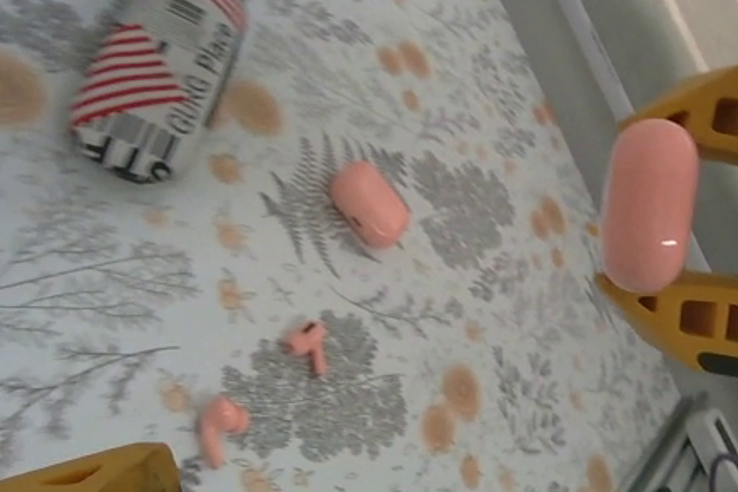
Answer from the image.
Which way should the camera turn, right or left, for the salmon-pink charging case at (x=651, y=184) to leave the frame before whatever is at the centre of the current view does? Left.
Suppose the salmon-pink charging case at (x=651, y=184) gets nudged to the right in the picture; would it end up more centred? No.
